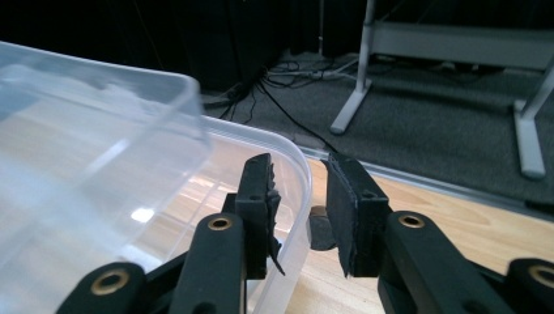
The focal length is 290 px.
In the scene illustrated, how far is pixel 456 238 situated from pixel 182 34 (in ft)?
5.049

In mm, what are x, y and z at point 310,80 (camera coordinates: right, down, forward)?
(209, -472, 1754)

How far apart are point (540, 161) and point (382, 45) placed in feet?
2.639

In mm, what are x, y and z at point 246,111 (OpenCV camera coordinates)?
(-168, -251, 1588)

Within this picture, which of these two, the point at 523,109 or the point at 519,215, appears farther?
the point at 523,109

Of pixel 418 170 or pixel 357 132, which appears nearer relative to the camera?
pixel 418 170

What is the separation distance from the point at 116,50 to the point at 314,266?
1442 millimetres

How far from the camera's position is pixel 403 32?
4.216 ft

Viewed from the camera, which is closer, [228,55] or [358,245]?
[358,245]

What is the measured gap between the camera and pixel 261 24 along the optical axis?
1.615 metres

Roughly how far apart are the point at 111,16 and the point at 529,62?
1742 millimetres

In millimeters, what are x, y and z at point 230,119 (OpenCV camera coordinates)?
(-249, -202, 1545)

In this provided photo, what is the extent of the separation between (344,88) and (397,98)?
0.992ft

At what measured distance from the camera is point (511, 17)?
4.454ft

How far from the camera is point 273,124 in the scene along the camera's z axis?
4.863ft

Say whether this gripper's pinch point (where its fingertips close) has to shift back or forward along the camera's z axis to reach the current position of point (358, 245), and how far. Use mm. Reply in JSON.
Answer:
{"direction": "back", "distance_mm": 37}

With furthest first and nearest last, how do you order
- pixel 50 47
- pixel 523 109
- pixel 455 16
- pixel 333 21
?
pixel 333 21
pixel 455 16
pixel 523 109
pixel 50 47

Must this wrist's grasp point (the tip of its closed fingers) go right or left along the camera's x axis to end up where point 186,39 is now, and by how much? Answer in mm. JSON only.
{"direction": "left", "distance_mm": 478}

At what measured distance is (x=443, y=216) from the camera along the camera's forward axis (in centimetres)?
26.6

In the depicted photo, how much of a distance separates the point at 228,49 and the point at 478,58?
3.783 feet

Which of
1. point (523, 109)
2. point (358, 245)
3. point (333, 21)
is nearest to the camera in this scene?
point (358, 245)

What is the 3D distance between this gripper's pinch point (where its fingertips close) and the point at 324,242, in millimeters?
165

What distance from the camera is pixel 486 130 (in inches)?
50.99

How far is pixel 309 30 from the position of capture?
1884 mm

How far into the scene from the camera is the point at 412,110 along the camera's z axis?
144.4 centimetres

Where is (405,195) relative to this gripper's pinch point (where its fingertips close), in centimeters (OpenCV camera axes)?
(12.2, 3.3, 17.5)

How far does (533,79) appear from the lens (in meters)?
1.523
